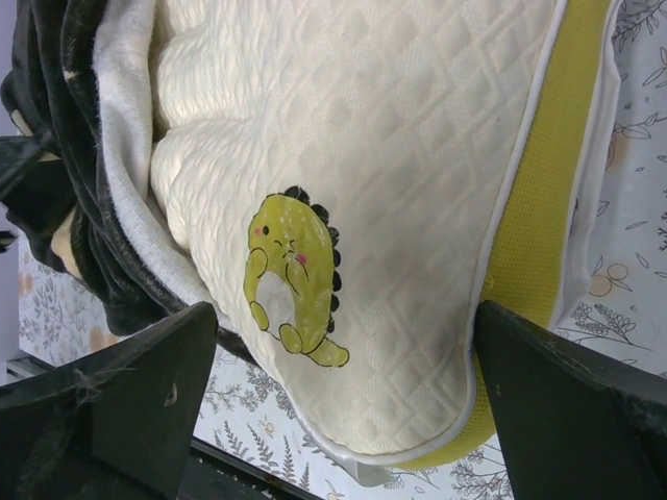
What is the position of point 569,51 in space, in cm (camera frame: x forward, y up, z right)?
(11.5, 5.2, 6.1)

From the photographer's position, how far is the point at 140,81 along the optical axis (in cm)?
28.2

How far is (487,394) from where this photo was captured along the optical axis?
5.28 inches

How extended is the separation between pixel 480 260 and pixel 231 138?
0.14 metres

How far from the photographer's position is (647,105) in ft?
0.67

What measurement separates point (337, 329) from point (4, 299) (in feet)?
2.54

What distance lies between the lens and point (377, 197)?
136mm

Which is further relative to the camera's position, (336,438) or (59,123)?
(59,123)

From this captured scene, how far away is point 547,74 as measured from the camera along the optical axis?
0.376 feet

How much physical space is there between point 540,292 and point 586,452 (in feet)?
0.21

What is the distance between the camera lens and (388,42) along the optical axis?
133 millimetres

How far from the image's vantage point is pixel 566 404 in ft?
0.28

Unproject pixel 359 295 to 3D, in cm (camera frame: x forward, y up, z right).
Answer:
(14.1, -1.4, 0.8)

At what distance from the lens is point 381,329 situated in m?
0.14

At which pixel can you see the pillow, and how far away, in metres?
(391,135), 0.133 metres

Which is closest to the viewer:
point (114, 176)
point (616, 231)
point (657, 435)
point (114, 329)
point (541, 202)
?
point (657, 435)

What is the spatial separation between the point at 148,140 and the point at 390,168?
7.93 inches

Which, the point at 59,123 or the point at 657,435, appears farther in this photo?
the point at 59,123
